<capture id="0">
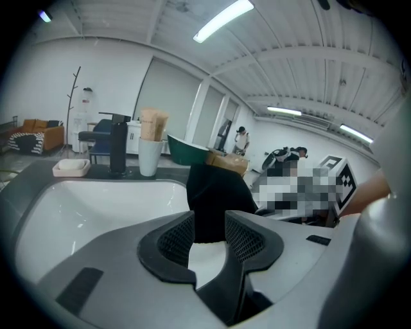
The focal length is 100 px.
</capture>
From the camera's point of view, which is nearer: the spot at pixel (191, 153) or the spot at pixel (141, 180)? The spot at pixel (141, 180)
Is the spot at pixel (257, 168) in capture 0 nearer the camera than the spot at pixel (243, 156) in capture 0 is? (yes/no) No
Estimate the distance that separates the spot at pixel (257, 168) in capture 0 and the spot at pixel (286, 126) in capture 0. Roughly 2.31 m
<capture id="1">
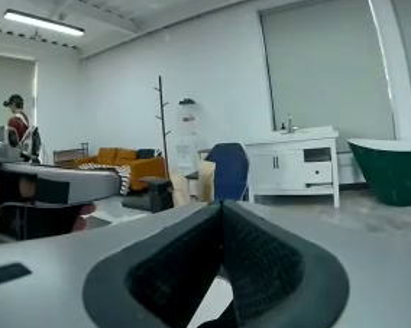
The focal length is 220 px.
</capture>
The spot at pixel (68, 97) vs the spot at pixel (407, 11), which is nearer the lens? The spot at pixel (407, 11)
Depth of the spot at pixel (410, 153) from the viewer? Roughly 1.56 m
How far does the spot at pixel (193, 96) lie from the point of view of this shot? Roughly 3.23 m
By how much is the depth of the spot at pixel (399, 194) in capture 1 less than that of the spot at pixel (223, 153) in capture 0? 1.37 m
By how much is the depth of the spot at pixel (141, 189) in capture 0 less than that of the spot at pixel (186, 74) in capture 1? 2.96 m
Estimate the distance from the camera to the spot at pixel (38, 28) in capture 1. Roughly 2.91 m
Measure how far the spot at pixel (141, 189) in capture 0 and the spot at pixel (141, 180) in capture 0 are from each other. Roughly 0.03 m
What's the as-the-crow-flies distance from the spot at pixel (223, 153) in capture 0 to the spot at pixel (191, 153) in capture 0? Roughly 1.13 m
